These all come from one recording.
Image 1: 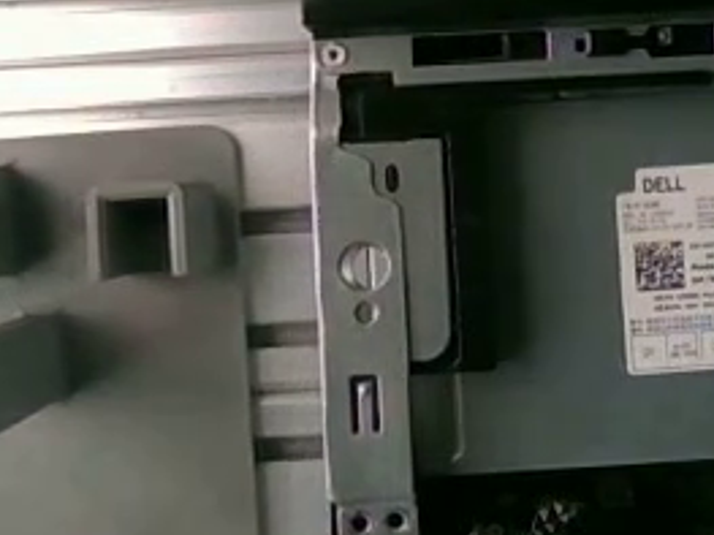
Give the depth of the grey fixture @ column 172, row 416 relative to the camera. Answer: approximately 0.385m
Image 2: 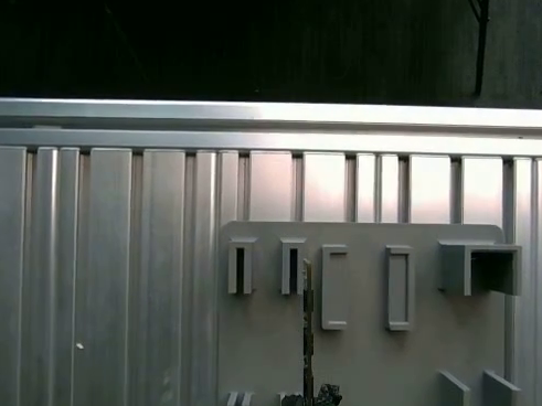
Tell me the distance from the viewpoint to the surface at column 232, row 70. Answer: approximately 1.173m
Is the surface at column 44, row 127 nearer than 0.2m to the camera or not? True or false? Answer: false
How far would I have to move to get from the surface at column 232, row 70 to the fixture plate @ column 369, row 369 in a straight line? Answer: approximately 0.998m
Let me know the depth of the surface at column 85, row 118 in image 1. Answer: approximately 0.385m
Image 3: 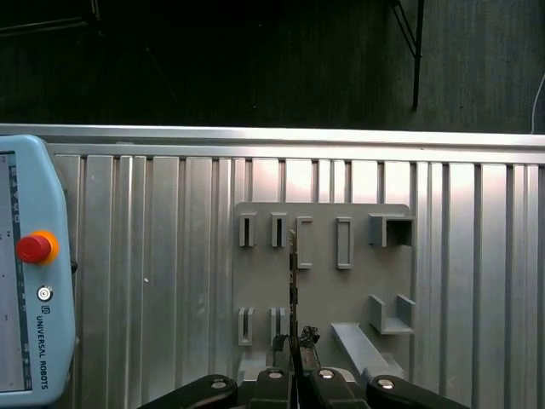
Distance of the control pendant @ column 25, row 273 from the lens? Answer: approximately 0.359m
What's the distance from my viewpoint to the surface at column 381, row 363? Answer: approximately 0.281m
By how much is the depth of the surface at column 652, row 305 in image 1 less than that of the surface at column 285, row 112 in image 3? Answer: 1.006m
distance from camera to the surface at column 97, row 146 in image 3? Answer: approximately 0.401m
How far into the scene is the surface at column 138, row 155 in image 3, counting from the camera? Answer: approximately 0.403m
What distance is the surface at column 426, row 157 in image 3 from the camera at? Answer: approximately 0.407m
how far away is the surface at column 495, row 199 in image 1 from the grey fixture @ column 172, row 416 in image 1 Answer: approximately 0.200m
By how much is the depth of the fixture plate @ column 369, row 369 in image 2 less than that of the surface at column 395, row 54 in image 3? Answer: 0.933m
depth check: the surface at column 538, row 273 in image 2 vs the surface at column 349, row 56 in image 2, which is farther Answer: the surface at column 349, row 56 in image 2
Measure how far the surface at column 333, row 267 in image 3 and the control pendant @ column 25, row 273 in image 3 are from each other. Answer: approximately 0.339m
